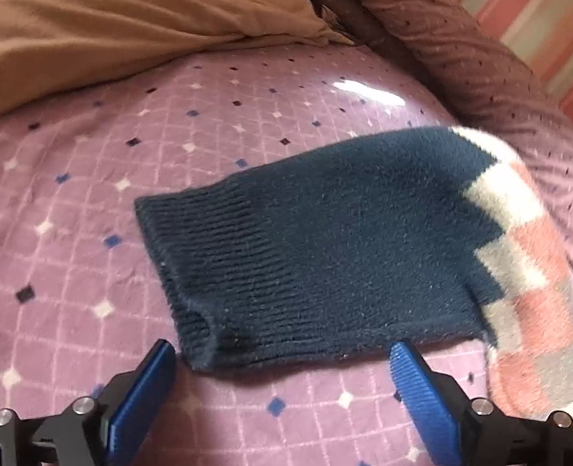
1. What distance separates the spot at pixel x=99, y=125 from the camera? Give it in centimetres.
17.2
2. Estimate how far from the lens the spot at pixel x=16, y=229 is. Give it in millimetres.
109
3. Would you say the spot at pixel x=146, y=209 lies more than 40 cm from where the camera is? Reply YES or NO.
NO
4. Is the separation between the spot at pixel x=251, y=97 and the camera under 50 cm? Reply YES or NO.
YES
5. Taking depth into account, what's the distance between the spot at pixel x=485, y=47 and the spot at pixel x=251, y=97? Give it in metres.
0.475
